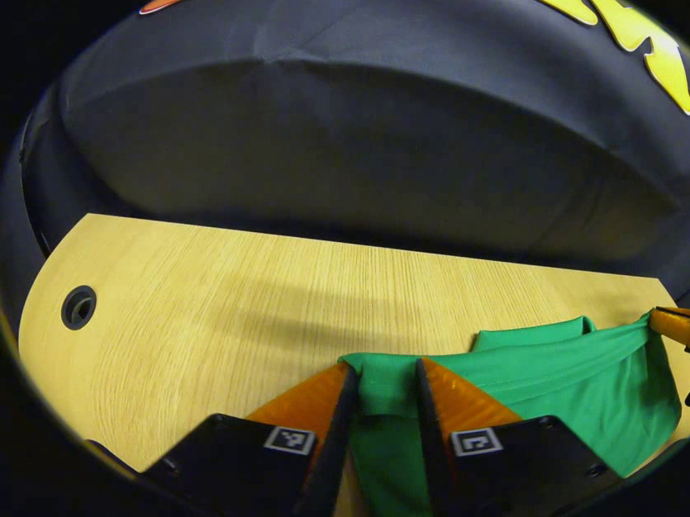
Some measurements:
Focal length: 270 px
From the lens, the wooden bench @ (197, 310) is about 173 mm away.
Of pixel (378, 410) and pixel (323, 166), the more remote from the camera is pixel (323, 166).
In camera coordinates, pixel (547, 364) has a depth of 138 mm.
